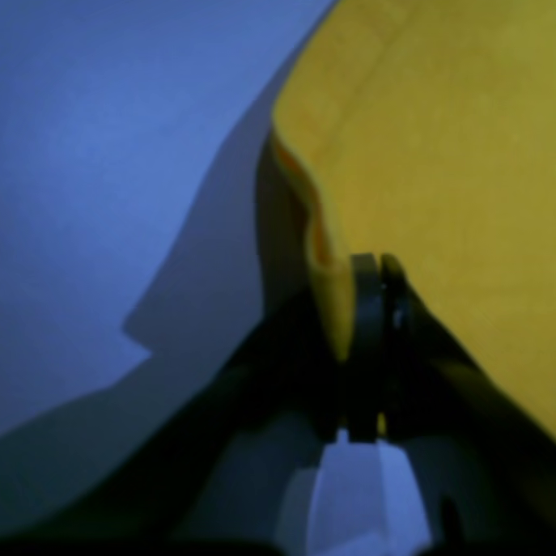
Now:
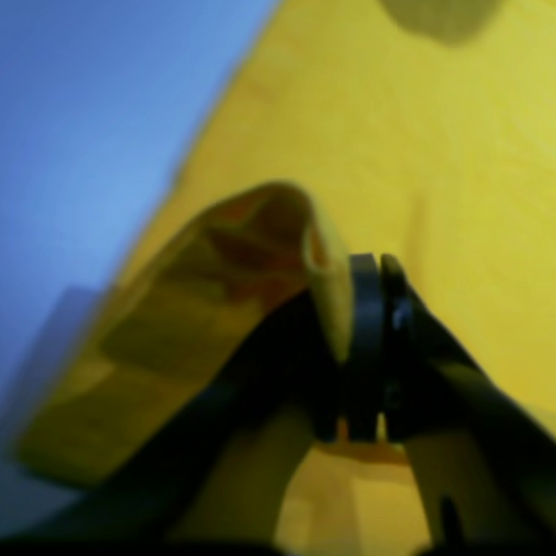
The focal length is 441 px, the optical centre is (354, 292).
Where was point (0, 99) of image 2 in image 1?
out of view
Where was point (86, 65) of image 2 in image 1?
out of view
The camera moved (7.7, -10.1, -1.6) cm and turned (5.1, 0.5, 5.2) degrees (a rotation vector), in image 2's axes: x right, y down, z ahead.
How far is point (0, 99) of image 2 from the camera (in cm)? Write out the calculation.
Same point in image 1: out of view, so can't triangulate
Depth by eye ≈ 15.3 cm
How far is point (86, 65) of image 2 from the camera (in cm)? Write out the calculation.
Same point in image 1: out of view, so can't triangulate
Depth by eye ≈ 16.9 cm
